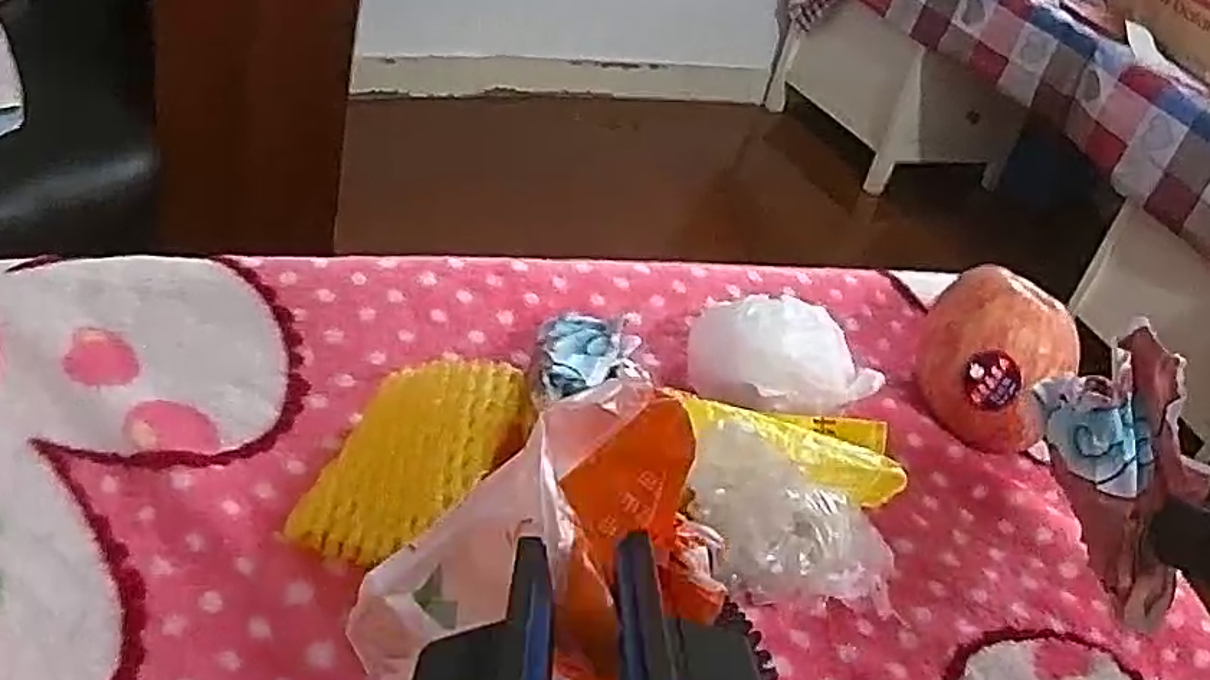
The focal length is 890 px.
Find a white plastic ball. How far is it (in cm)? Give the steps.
Position in the image: (766, 351)
Endpoints: (686, 342), (858, 363)
Span in the image = √((858 − 686)² + (363 − 342)²) = 173 px
True span ≈ 6.8 cm
Distance from the camera = focal length × true span ÷ span in the image = 890 × 6.8 ÷ 173 = 35.0 cm
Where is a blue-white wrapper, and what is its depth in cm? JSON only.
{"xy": [579, 358], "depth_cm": 29.1}
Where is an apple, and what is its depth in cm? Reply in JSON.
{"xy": [996, 365], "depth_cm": 34.7}
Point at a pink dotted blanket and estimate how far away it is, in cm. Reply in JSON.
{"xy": [133, 516], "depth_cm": 25.2}
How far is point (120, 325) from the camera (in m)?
0.305
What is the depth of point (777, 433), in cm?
28.7
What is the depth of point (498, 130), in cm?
160.2
